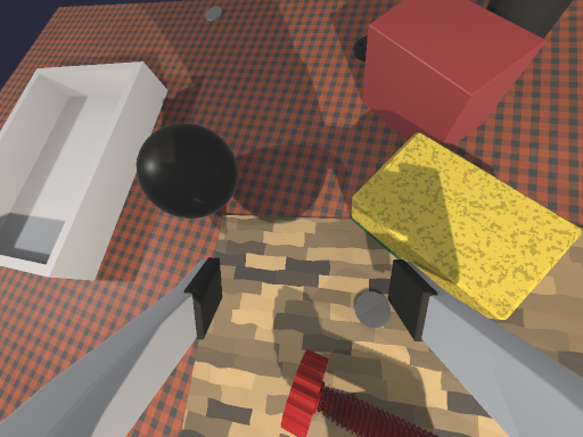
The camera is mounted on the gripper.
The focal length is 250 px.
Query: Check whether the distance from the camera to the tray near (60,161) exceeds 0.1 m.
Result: Yes
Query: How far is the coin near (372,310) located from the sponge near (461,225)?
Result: 0.071 m
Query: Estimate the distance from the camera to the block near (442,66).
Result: 0.128 m
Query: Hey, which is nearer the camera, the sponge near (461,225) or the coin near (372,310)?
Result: The sponge
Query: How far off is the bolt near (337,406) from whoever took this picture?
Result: 0.123 m
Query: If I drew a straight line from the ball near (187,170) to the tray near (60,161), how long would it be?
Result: 0.215 m
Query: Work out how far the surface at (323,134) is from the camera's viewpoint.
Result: 0.205 m
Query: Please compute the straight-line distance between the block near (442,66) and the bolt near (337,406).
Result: 0.182 m
